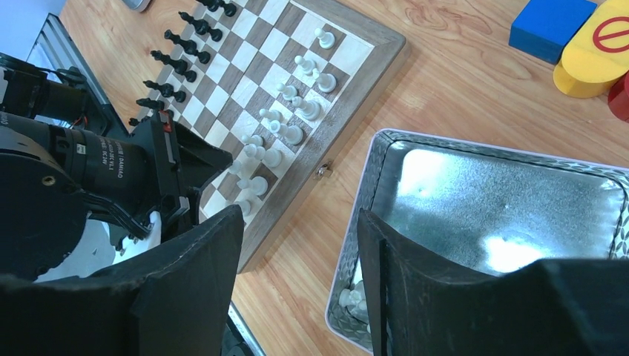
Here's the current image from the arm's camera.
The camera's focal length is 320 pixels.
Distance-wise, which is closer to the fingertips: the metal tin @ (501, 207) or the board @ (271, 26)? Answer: The metal tin.
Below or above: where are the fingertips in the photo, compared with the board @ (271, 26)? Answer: Below.
